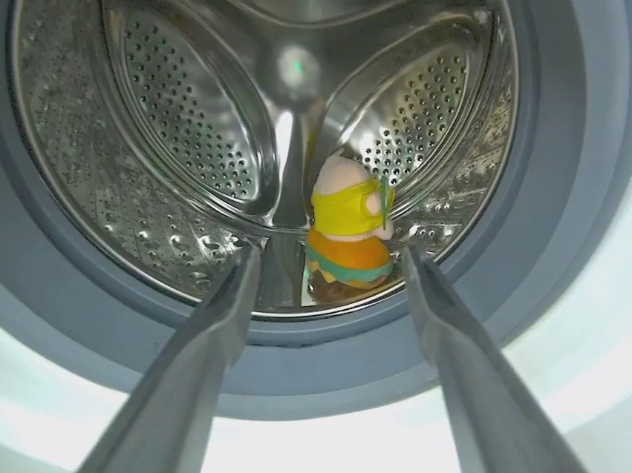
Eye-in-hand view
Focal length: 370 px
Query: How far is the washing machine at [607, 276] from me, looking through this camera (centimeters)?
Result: 18.3 cm
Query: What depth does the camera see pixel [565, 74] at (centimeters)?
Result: 13.9 cm
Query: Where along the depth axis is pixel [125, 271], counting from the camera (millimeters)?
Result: 298 mm
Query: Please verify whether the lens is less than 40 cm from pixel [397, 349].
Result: Yep
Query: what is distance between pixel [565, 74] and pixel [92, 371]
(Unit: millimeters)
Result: 302 mm
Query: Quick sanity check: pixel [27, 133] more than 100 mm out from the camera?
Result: Yep
